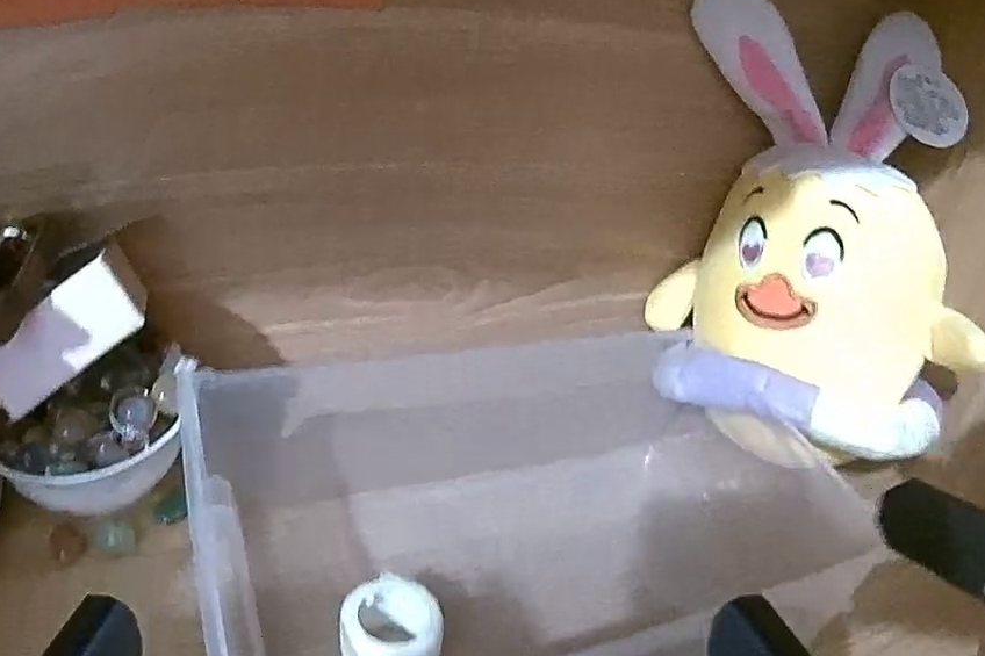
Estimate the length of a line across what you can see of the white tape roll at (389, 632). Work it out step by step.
Physical size ≈ 3.8 cm
Opposite edges: (338, 633), (443, 633)
Size in pixels = 443 - 338 = 105 px
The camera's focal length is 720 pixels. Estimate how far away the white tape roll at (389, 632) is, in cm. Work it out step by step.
Distance from the camera = focal length × physical size / size in pixels = 720 × 3.8 / 105 = 26.1 cm
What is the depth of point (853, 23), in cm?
35.0
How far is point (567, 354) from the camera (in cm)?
33.2
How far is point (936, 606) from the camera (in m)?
0.306
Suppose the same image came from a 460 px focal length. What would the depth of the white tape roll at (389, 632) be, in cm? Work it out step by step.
Distance from the camera = focal length × physical size / size in pixels = 460 × 3.8 / 105 = 16.6 cm
